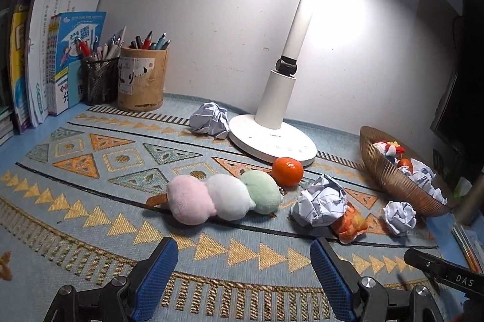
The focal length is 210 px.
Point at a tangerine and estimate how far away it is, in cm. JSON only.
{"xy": [287, 171], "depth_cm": 24.5}
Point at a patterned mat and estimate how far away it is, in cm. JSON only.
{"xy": [77, 229], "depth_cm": 13.6}
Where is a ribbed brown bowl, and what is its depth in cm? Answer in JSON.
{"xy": [392, 176], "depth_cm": 25.7}
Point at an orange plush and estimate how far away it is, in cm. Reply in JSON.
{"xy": [350, 224], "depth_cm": 20.2}
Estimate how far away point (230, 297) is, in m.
0.14
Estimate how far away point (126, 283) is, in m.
0.07
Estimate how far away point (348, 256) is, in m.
0.19
